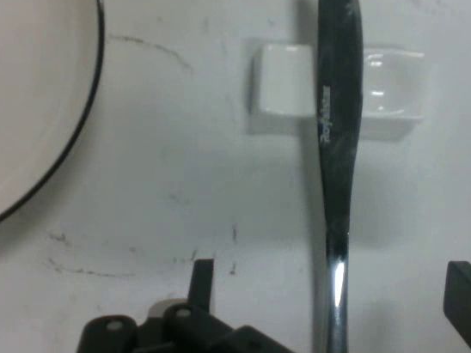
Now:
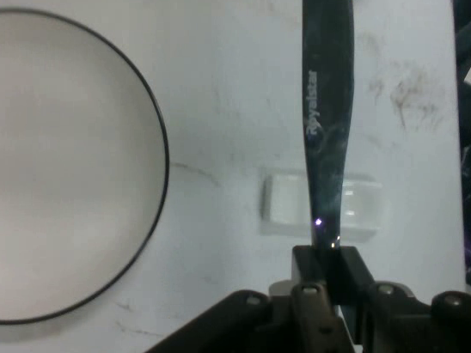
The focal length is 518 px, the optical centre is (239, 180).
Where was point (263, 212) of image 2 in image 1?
[251, 102]
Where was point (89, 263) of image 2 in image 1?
[4, 176]
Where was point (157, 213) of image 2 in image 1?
[91, 97]
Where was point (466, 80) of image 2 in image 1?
out of view
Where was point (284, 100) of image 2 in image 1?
out of view
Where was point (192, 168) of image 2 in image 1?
[148, 42]
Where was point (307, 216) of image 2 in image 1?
[311, 102]
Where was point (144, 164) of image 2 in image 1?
[76, 32]
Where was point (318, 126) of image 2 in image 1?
moved
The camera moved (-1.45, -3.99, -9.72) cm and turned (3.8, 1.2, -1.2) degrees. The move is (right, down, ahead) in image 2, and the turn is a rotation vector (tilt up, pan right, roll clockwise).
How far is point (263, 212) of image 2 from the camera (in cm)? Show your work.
In image 1: (251, 102)
Lens distortion: small
Corrected for the turn = (251, 102) rotated by (-3.8, -1.2, 1.2) degrees = (241, 137)
Parallax in y = 137 - 212 = -75 px
Pixels from centre = 137 - 180 = -43 px
Depth = (focal length * move down - pixels from centre * move ahead) / parallax = (518 * (-3.99) - (-43) * (-9.72)) / (-75) = (-2066.82 - 417.96) / (-75) = -2484.78 / (-75) = 33.1 cm
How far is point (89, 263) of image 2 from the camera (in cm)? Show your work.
In image 1: (4, 176)
Lens distortion: small
Corrected for the turn = (4, 176) rotated by (-3.8, -1.2, 1.2) degrees = (-10, 205)
Parallax in x = -10 - 89 = -99 px
Pixels from centre = -10 - 239 = -249 px
Depth = (focal length * move right - pixels from centre * move ahead) / parallax = (518 * (-1.45) - (-249) * (-9.72)) / (-99) = (-751.1 - 2420.28) / (-99) = -3171.38 / (-99) = 32.0 cm
